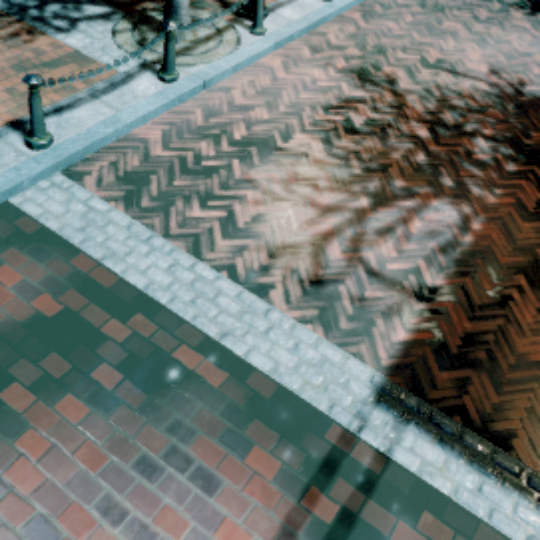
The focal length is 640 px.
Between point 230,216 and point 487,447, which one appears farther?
point 230,216

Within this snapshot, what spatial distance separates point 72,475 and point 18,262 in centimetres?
215

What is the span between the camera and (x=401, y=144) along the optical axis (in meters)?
8.19

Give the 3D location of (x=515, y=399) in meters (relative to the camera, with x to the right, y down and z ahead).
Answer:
(2.18, 1.11, 5.79)

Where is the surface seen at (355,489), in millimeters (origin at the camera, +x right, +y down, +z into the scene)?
(672, 1573, 5166)

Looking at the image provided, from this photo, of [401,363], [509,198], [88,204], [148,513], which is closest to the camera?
[148,513]

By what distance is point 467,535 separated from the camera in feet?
16.4

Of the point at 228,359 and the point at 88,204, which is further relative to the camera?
the point at 88,204

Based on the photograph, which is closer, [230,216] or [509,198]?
[230,216]

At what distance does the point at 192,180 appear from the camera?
7.31m

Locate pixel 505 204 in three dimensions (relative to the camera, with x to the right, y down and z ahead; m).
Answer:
(2.89, -0.81, 7.58)

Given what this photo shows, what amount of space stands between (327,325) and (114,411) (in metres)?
1.94

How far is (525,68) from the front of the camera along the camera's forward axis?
33.0 ft

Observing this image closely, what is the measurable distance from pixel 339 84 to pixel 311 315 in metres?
4.28

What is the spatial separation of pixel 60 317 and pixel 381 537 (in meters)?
3.15

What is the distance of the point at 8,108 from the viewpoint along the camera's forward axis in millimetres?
7669

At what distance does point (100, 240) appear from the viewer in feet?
21.6

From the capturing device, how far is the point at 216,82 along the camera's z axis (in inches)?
342

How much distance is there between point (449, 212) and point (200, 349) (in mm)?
3365

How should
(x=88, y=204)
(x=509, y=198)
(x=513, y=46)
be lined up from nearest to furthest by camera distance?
(x=88, y=204), (x=509, y=198), (x=513, y=46)

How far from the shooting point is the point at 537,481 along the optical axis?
5306mm

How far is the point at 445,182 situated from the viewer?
7743 millimetres

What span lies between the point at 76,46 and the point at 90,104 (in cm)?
144
